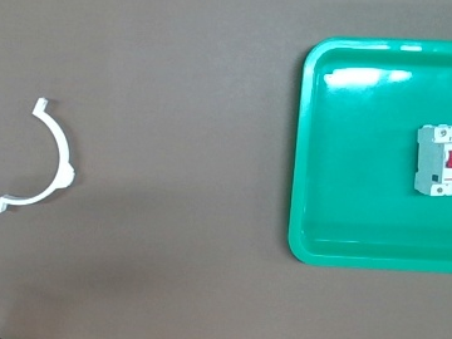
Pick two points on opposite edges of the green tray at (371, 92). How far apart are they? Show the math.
Physical size ≈ 26.4 cm
Edges: (426, 270), (436, 42)
Size in the image = √((436 − 426)² + (270 − 42)²) = 228 px
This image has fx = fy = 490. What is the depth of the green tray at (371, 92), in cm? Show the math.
Distance from the camera = focal length × physical size / size in the image = 490 × 26.4 / 228 = 56.7 cm
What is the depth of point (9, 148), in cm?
60.8
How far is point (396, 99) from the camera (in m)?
0.57
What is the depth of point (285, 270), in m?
0.62
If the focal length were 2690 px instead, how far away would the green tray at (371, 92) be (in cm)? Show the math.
Distance from the camera = focal length × physical size / size in the image = 2690 × 26.4 / 228 = 311.5 cm
